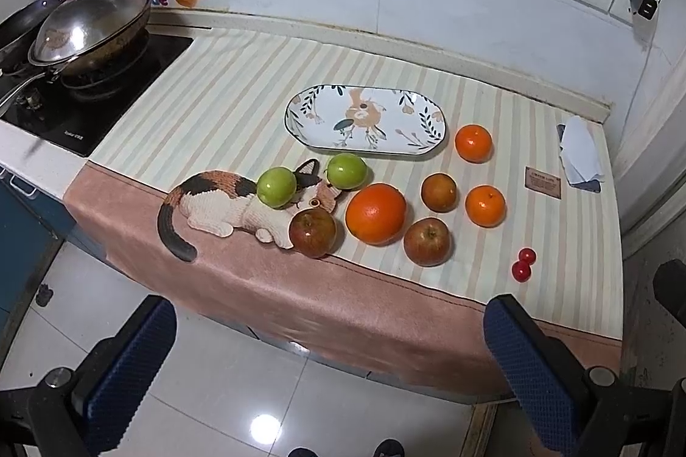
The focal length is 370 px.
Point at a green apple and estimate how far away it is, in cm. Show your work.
Position in the image: (277, 185)
Edges: (264, 202), (289, 169)
Span in pixels = sqrt((289 - 264)^2 + (202 - 169)^2) = 41 px
Physical span: about 5.9 cm
Depth = focal length * physical span / span in pixels = 370 * 5.9 / 41 = 53.2 cm
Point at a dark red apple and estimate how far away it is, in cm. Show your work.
Position in the image: (429, 237)
Edges: (403, 242), (451, 242)
Span in pixels = 451 - 403 = 48 px
Physical span: about 6.3 cm
Depth = focal length * physical span / span in pixels = 370 * 6.3 / 48 = 48.6 cm
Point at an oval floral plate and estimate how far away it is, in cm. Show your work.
Position in the image: (324, 116)
Edges: (285, 113), (445, 126)
Span in pixels = sqrt((445 - 285)^2 + (126 - 113)^2) = 161 px
Physical span: about 27.6 cm
Depth = focal length * physical span / span in pixels = 370 * 27.6 / 161 = 63.4 cm
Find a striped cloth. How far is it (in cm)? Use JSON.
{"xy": [212, 111], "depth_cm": 67.2}
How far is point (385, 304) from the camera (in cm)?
46.0
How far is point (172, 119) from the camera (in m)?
0.664
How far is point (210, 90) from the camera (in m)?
0.707
